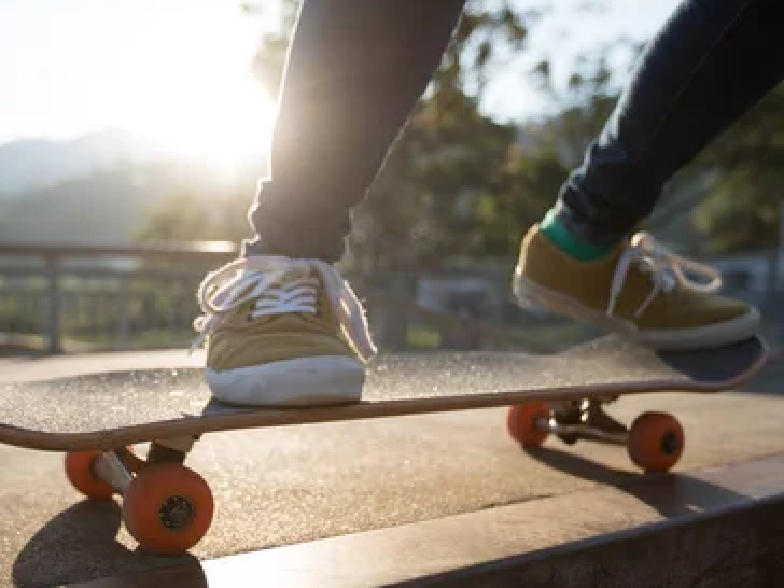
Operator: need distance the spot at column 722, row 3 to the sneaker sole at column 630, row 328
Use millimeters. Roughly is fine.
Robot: 308 millimeters
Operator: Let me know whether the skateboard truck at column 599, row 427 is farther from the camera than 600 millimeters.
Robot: yes
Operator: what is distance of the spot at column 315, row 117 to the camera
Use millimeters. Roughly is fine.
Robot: 776 millimeters
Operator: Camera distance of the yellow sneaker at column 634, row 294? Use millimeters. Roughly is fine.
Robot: 959 millimeters
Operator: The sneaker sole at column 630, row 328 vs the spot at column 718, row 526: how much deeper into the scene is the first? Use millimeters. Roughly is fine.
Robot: 240 millimeters
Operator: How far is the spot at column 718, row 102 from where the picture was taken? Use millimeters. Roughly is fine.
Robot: 874 millimeters
